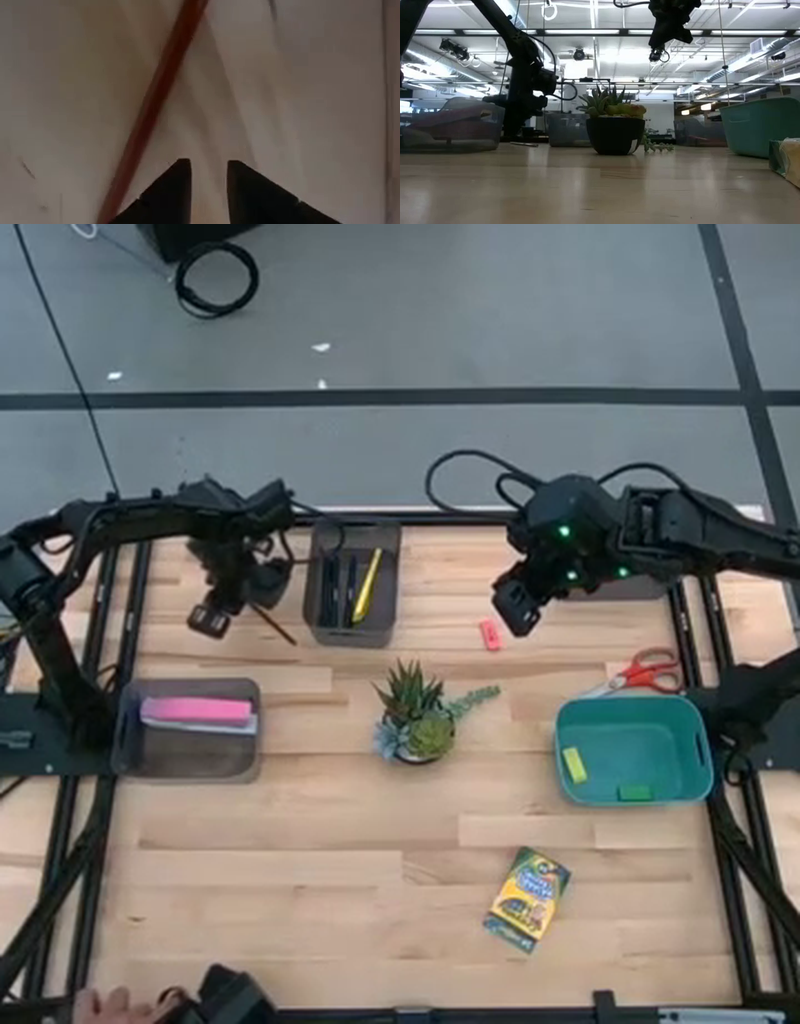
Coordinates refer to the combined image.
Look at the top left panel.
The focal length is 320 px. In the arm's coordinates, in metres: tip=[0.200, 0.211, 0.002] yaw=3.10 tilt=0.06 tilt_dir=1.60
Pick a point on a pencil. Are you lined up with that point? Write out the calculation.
Pencil: pixel (165, 71)
Going straight down, the gripper lands at: (210, 150)
Offset right in the image ≈ -0.016 m
Offset up in the image ≈ 0.032 m
Image right, in the arm's axes = (cos(yaw), sin(yaw)) = (cos(3.10), sin(3.10)) = (-0.999, 0.042)
Image up, in the arm's axes = (-sin(yaw), cos(yaw)) = (-0.042, -0.999)
Move = offset right × image right + offset up × image up = -0.016 × (-0.999, 0.042) + 0.032 × (-0.042, -0.999) = (0.015, -0.033) m
New position = tip + move = (0.200, 0.211) + (0.015, -0.033) = (0.215, 0.178) m
Distance to move = √(0.015² + (-0.033)²) = 0.036 m
Lined up (within 0.02 m)? 0.036 ≥ 0.02, so no
